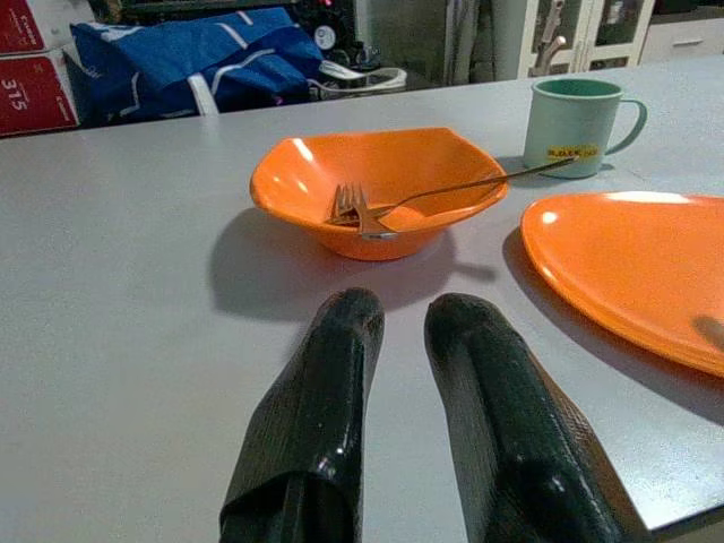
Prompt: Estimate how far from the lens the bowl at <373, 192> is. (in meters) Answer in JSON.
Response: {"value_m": 0.403}

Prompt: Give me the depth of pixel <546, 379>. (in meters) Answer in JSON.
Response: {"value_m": 0.071}

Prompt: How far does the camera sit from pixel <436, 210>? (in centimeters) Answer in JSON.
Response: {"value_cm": 37.7}

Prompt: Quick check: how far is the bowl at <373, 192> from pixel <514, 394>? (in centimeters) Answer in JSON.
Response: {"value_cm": 34.9}

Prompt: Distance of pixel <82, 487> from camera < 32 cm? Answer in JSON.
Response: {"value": true}

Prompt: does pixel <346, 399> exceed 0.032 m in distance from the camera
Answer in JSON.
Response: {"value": true}

